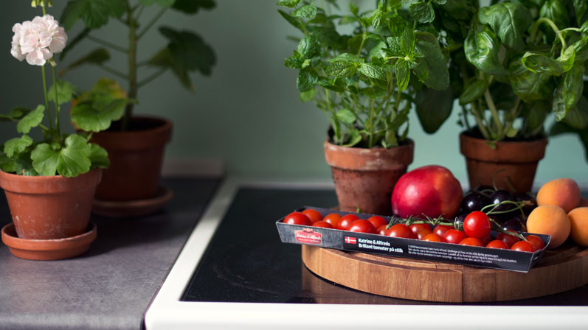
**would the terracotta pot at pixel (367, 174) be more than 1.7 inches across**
yep

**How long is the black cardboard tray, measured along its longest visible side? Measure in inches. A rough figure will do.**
10 inches

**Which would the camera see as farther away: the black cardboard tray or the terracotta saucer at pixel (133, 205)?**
the terracotta saucer

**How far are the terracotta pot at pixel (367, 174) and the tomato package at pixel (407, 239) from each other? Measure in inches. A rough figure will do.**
6 inches

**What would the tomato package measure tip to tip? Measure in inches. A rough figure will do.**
10 inches

